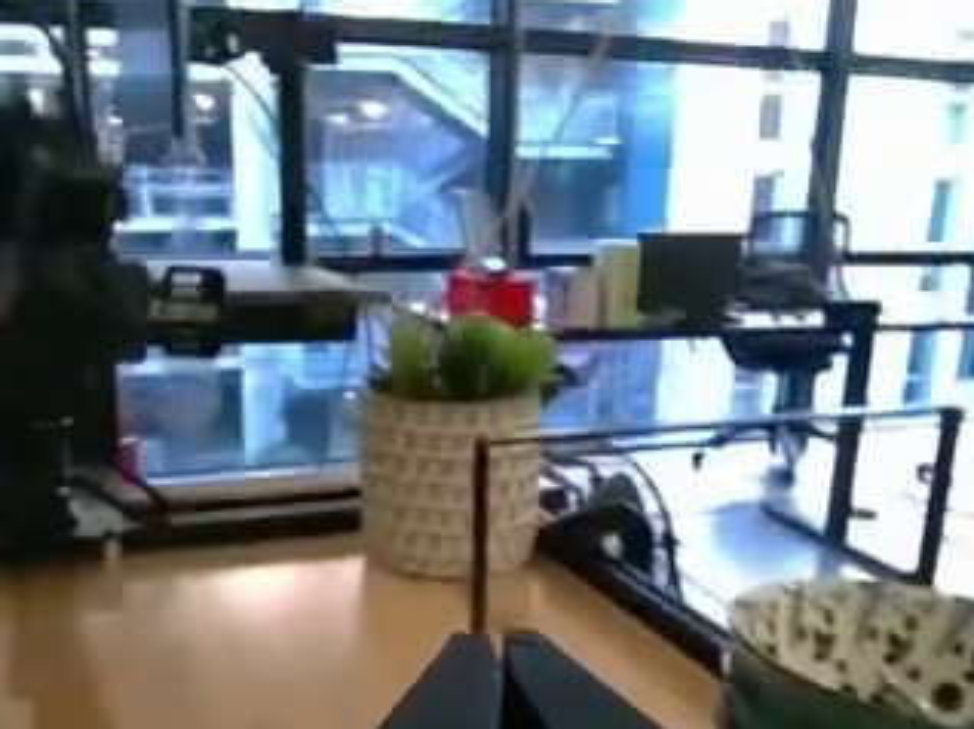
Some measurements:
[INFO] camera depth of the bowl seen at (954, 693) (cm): 33.1
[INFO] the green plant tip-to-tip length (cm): 12.2
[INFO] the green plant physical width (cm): 6.0
